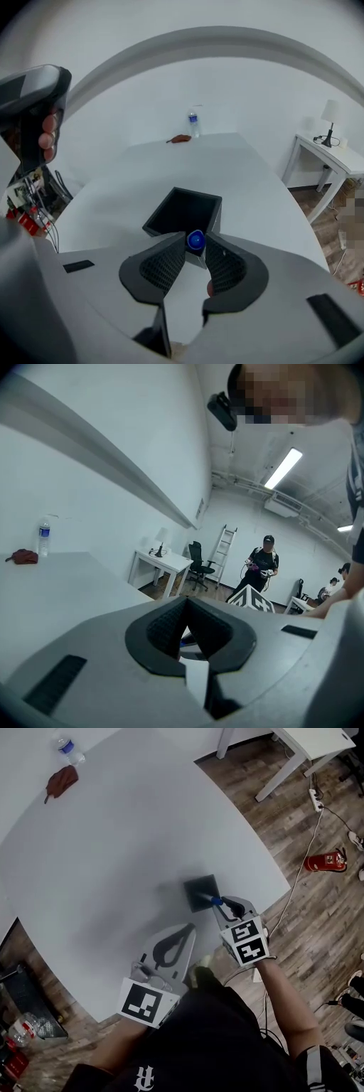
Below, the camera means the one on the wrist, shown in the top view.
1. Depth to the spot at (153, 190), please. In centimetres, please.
The camera is 38.1 centimetres from the spot at (153, 190).
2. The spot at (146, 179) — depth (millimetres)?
Roughly 447 millimetres from the viewpoint.
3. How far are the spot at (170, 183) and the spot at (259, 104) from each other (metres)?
That's roughly 0.841 metres.
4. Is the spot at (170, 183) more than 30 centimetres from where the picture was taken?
yes
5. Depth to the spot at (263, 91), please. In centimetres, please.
The depth is 48.7 centimetres.
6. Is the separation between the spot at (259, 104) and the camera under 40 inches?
yes
